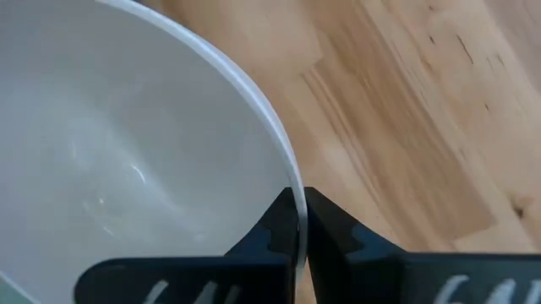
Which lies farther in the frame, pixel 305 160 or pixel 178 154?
pixel 305 160

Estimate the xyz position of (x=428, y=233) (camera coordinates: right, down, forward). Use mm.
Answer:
(124, 66, 222)

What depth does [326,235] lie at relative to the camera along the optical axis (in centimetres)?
7.0

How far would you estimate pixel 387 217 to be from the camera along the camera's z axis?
22.6cm

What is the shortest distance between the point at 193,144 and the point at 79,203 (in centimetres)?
7.0

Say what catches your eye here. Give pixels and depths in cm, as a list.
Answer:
- white bowl (119,160): 13.4 cm

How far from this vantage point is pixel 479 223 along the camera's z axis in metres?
0.212

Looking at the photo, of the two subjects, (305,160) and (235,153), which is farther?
(305,160)

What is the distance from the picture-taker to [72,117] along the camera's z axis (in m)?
0.127

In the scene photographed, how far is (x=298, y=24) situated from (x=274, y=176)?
140 mm

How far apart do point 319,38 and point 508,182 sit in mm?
175

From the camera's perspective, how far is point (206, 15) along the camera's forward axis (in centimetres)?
21.6

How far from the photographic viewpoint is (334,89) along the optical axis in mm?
209

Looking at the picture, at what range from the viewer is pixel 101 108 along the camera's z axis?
0.125 m

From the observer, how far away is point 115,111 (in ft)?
0.412

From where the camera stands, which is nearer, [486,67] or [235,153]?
[235,153]

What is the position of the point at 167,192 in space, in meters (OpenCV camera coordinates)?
(-0.054, 0.020, 0.137)

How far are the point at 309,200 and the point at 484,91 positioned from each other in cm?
17.5
